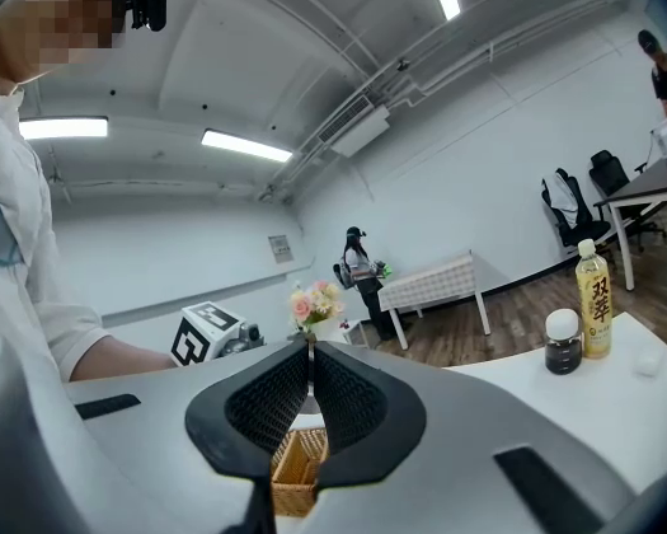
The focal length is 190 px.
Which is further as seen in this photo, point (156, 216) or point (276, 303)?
point (276, 303)

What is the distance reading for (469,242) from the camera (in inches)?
89.76

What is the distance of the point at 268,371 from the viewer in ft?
0.25

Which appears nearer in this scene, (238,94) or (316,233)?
(238,94)

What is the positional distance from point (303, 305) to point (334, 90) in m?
2.93

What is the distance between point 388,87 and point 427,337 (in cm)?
321.3

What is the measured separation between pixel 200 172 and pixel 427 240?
11.370ft

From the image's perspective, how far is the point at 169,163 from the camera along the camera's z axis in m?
1.82

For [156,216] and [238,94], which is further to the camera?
[156,216]

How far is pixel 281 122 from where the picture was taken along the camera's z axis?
221.8 cm

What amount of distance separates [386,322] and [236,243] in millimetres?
2521

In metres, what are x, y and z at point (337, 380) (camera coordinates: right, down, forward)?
(0.003, 0.055, 0.088)

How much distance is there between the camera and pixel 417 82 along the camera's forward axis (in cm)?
173.3

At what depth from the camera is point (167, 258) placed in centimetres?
196.6

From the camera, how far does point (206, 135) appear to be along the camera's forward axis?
1383 millimetres

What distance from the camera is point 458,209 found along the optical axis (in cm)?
227.9

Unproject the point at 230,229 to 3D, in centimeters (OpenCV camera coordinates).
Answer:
(-166.0, -58.7, 279.4)

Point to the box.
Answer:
[295, 469]
